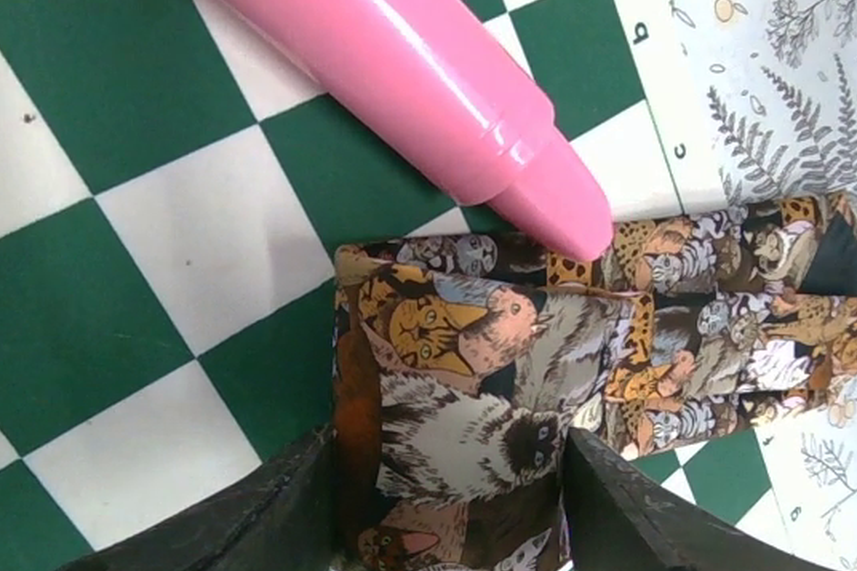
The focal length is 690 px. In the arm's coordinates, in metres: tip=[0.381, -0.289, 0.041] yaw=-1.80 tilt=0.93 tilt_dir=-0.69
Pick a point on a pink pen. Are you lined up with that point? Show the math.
Pink pen: at (370, 24)
Going straight down, the gripper lands at: (450, 442)
Offset right in the image ≈ -0.021 m
Offset up in the image ≈ 0.081 m
Image right, in the arm's axes = (cos(yaw), sin(yaw)) = (cos(-1.80), sin(-1.80)) = (-0.227, -0.974)
Image up, in the arm's axes = (-sin(yaw), cos(yaw)) = (0.974, -0.227)
Move = offset right · image right + offset up · image up = -0.021 · (-0.227, -0.974) + 0.081 · (0.974, -0.227) = (0.084, 0.002) m
New position = tip + move = (0.381, -0.289) + (0.084, 0.002) = (0.465, -0.287) m
Distance to move = √(0.084² + 0.002²) = 0.084 m
Lined up (within 0.02 m)? 0.084 ≥ 0.02, so no
